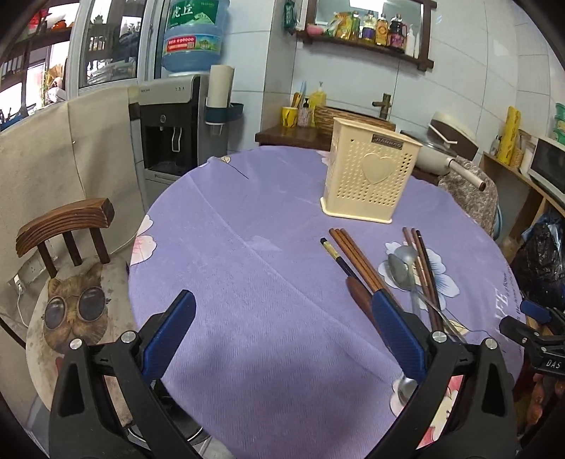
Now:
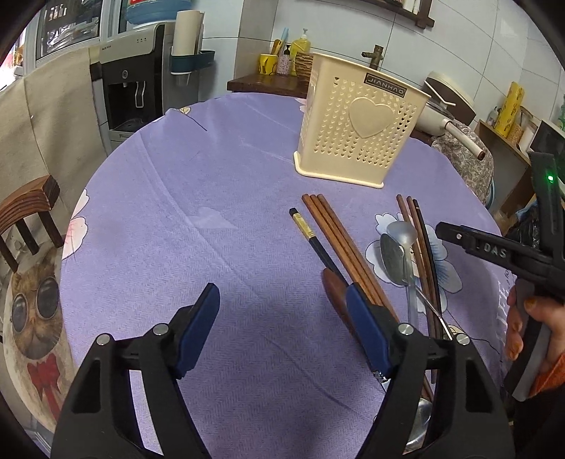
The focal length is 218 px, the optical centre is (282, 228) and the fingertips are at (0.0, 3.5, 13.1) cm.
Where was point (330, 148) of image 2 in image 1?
[349, 193]
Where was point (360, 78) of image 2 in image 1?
[368, 139]
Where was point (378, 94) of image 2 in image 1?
[382, 149]
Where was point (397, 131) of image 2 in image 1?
[398, 176]
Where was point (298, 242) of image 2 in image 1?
[328, 261]
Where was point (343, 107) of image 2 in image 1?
[357, 161]
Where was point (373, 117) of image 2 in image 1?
[379, 167]
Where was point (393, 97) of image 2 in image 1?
[394, 151]
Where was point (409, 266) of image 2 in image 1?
[412, 277]
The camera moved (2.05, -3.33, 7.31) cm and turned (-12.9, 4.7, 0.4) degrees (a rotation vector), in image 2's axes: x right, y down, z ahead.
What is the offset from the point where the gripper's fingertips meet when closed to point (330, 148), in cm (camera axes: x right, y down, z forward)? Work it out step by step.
Match in image 1: (349, 193)
Lens distortion: small
Corrected for the turn = (349, 193) rotated by (12.9, -4.7, -0.4) degrees = (333, 141)
Disparity in y = 141 - 148 = -7 px, too small to triangulate
Depth ≈ 24.8 cm
Right of the camera ≈ 5.8 cm
Down from the camera ≈ -9.8 cm
Offset = (right, down, depth) - fingertips = (5.8, -9.8, 24.8) - (0.0, 3.5, 13.1) = (5.8, -13.3, 11.7) cm
Between the fingers? no
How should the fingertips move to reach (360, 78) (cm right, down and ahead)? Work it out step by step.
Match in image 1: (368, 139)
Lens distortion: too large to triangulate
Depth ≈ 17.4 cm
Right of the camera ≈ 8.0 cm
Down from the camera ≈ -15.4 cm
Offset = (right, down, depth) - fingertips = (8.0, -15.4, 17.4) - (0.0, 3.5, 13.1) = (8.0, -18.9, 4.3) cm
Between the fingers? no
